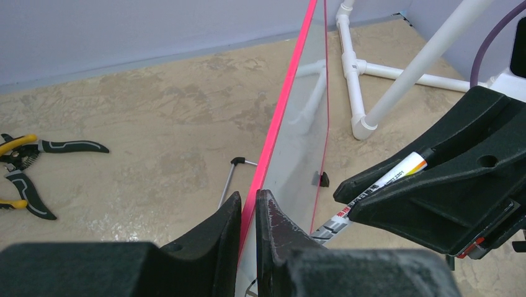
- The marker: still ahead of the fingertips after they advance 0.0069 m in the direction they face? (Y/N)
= Y
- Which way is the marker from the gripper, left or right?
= right
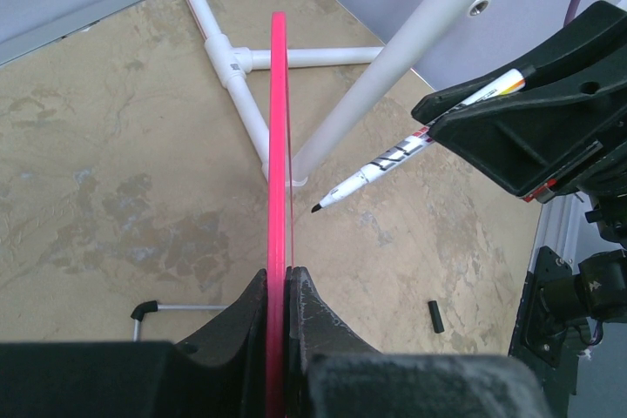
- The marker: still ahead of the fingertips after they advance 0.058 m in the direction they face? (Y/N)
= Y
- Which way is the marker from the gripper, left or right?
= right
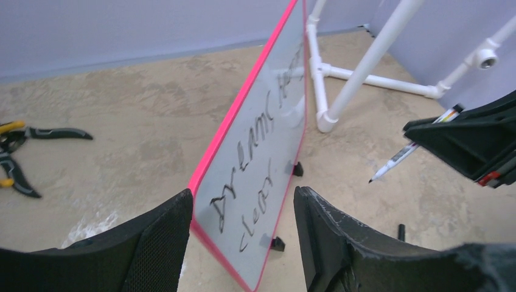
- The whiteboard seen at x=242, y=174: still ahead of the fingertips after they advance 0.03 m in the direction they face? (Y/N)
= Y
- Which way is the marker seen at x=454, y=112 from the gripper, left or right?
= right
